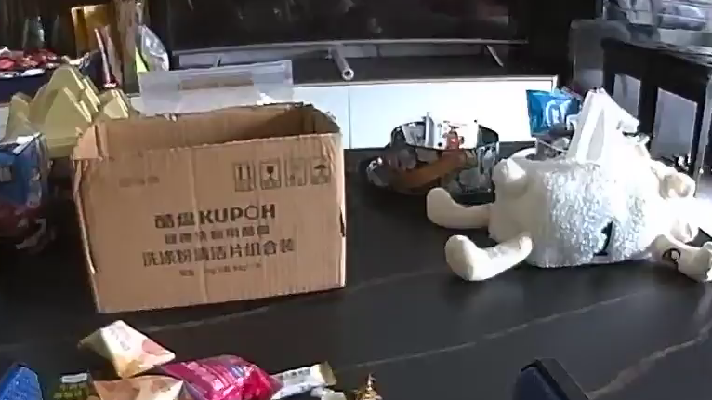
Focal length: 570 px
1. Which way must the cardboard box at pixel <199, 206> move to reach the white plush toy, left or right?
Right
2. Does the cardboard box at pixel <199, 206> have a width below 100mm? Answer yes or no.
No
